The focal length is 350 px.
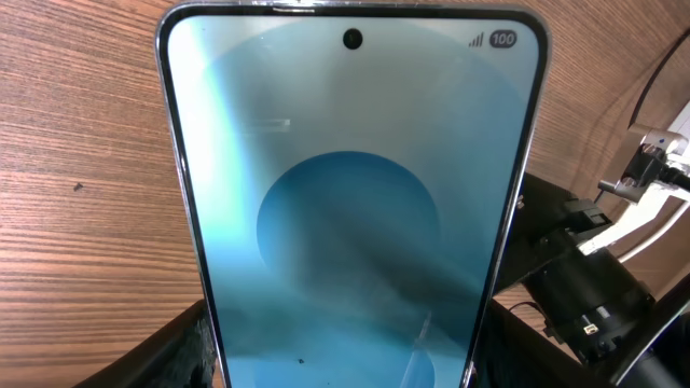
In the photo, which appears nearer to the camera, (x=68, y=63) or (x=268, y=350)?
(x=268, y=350)

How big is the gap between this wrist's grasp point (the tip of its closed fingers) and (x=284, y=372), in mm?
21

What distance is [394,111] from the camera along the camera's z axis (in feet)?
0.218

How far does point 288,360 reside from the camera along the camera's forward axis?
9.2 cm

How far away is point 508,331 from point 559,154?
0.320 meters

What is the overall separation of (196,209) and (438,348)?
0.227ft

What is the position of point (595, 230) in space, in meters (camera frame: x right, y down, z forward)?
(0.154, 0.022, 0.214)

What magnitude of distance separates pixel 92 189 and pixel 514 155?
212 mm

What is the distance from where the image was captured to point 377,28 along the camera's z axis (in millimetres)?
61

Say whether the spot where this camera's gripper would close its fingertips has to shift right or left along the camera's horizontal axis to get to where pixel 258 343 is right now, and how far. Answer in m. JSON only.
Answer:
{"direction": "left", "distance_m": 0.022}

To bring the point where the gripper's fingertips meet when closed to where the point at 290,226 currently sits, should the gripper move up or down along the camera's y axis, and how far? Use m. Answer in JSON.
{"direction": "up", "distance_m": 0.027}

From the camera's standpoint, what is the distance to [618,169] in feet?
0.648

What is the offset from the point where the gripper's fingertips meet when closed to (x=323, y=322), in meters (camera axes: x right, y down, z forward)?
(-0.005, -0.002, -0.008)

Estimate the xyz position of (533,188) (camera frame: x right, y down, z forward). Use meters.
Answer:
(0.122, -0.004, 0.227)

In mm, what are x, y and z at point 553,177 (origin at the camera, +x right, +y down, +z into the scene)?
(211, -18, 354)

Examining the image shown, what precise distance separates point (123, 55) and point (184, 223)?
10.3cm

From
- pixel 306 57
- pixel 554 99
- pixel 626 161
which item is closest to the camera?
pixel 306 57

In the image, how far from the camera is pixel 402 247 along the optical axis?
7.9 cm

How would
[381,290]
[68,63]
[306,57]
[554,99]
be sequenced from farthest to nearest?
[554,99] > [68,63] > [381,290] > [306,57]

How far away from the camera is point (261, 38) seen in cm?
6.2

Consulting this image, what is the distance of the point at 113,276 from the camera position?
0.731ft

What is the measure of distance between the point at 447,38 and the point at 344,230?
43 millimetres

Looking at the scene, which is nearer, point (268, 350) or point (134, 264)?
point (268, 350)

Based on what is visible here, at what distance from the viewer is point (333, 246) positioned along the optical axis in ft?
0.256

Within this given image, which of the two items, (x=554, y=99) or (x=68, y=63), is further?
(x=554, y=99)

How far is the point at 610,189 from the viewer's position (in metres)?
0.200
